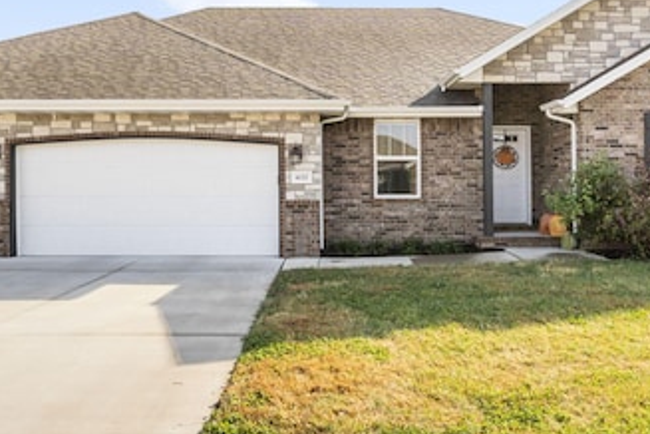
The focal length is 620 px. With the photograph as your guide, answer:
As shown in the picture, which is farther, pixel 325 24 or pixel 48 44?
pixel 325 24

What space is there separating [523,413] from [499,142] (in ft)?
35.5

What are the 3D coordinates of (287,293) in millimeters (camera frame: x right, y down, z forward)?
(-482, 959, 7970)

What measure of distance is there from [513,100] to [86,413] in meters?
11.9

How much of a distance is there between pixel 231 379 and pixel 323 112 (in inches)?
297

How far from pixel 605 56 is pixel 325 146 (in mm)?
6029

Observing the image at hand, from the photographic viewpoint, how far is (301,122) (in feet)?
38.2

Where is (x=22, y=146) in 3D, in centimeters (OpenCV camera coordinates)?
(-582, -138, 1183)

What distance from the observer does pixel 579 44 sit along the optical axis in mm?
12394

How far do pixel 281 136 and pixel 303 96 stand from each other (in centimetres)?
89

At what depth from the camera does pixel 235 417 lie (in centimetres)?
403

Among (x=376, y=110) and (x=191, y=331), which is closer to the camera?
(x=191, y=331)

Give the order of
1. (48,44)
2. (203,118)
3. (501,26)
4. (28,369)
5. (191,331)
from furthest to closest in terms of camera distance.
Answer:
(501,26) > (48,44) > (203,118) > (191,331) > (28,369)

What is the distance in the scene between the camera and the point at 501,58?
1227 cm

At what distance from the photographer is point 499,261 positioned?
10439 millimetres

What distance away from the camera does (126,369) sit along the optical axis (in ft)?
16.9

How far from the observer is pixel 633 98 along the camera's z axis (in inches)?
450

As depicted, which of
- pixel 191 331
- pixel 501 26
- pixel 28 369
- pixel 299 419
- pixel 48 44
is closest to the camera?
pixel 299 419

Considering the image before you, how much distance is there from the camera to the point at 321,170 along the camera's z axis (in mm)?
11809

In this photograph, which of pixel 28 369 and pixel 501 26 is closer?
pixel 28 369

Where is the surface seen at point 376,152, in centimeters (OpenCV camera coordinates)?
(106, -135, 1258)

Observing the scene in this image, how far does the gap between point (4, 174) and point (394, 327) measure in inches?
356

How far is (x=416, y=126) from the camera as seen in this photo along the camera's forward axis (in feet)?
41.3
